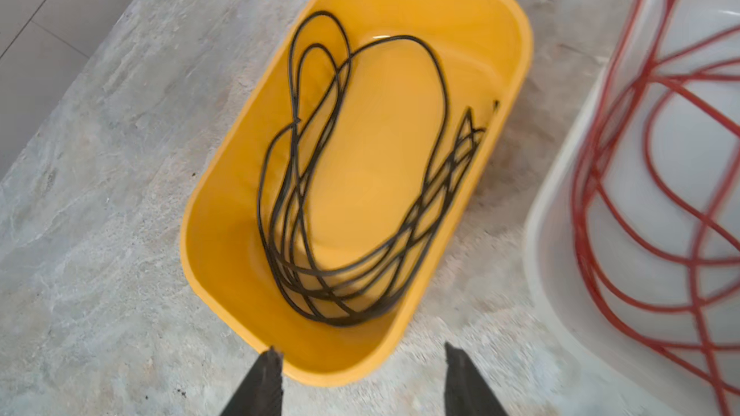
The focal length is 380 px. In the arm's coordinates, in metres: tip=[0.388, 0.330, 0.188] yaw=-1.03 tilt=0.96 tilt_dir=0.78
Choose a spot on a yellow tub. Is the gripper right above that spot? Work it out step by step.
Yellow tub: pixel (216, 247)
Spot straight below the gripper: (441, 360)
Gap right in the picture: about -0.147 m
Gap up in the picture: about 0.067 m
Picture right, in the arm's axes = (cos(yaw), sin(yaw)) = (cos(-1.03), sin(-1.03)) = (0.515, -0.857)
Picture up, in the arm's axes = (-sin(yaw), cos(yaw)) = (0.857, 0.515)
Move = gap right * picture right + gap up * picture up = -0.147 * (0.515, -0.857) + 0.067 * (0.857, 0.515) = (-0.018, 0.160) m
Goal = tip + move = (0.388, 0.330) + (-0.018, 0.160) = (0.370, 0.490) m
Distance to move = sqrt((-0.018)^2 + 0.160^2) = 0.161 m
Lined up (within 0.02 m)? 0.161 >= 0.02, so no
